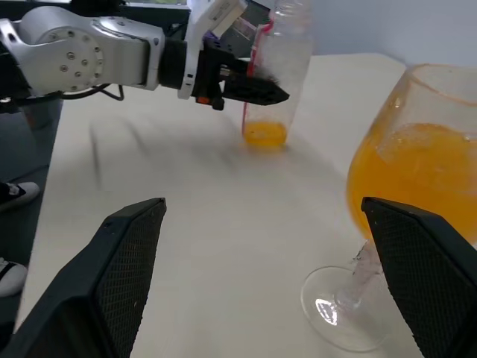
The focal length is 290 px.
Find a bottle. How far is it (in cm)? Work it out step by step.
Pixel: (282, 48)
Endpoints: (248, 66), (305, 77)
Apparent size = √((305 - 248)² + (77 - 66)²) = 58 px
Physical size ≈ 6.4 cm
Depth = focal length × physical size / apparent size = 290 × 6.4 / 58 = 32.0 cm
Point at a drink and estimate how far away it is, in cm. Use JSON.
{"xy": [421, 165], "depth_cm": 13.3}
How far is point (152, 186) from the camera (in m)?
0.315
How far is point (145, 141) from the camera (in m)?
0.380
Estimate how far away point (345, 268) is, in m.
0.250
